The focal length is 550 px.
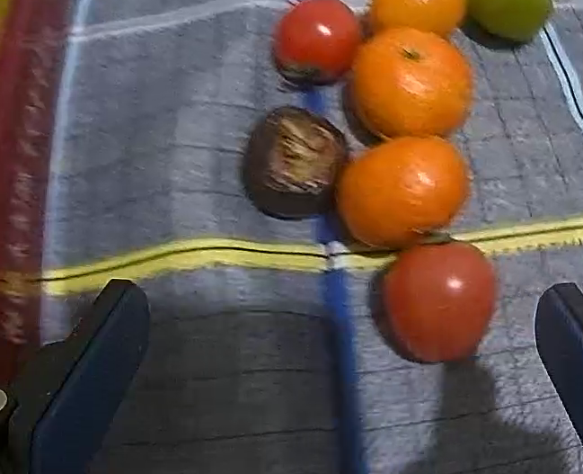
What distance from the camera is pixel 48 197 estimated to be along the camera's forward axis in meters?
0.181

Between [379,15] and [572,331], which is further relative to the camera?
[379,15]

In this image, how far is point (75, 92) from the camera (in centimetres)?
19.9

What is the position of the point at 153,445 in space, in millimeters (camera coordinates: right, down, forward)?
(-39, 60, 146)

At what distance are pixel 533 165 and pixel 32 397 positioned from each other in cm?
16.7

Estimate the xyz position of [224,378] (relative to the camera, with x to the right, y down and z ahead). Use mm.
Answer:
(-19, 39, 150)

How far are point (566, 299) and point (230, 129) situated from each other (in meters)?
0.122

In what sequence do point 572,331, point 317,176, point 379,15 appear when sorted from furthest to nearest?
point 379,15 > point 317,176 > point 572,331

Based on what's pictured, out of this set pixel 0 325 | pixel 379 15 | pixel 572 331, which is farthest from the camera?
pixel 379 15

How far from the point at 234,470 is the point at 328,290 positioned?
0.060 metres

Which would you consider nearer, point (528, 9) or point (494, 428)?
point (494, 428)

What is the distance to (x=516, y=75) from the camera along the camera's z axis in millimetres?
194

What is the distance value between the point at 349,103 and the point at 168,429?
0.124m

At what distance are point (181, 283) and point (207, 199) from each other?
0.029 metres

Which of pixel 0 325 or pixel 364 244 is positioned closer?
pixel 0 325

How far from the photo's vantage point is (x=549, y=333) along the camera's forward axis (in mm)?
106

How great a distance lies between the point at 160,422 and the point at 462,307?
0.088 metres

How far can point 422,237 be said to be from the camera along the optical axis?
0.150 m

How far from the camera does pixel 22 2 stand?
160mm

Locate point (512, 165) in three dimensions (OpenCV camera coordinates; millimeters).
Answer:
(76, -23, 178)

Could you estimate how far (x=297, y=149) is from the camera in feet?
0.528

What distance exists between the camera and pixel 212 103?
0.189 m

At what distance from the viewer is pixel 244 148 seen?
16.9 cm
